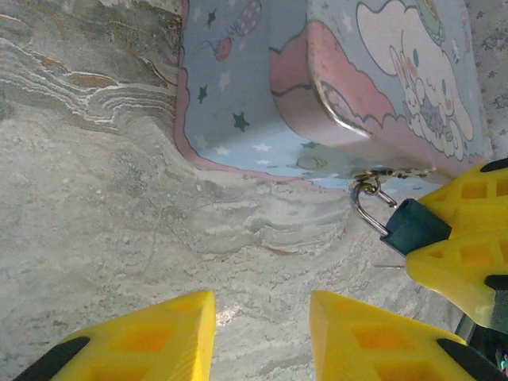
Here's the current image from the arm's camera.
Prompt: The padlock at 413,228 is to the right of the end effector, true?
(A) No
(B) Yes
Response: (B) Yes

Prompt: How much does the wrist need to advance for the fingertips to be even with the padlock at 413,228?
(A) 52 mm
(B) 104 mm
Response: (A) 52 mm

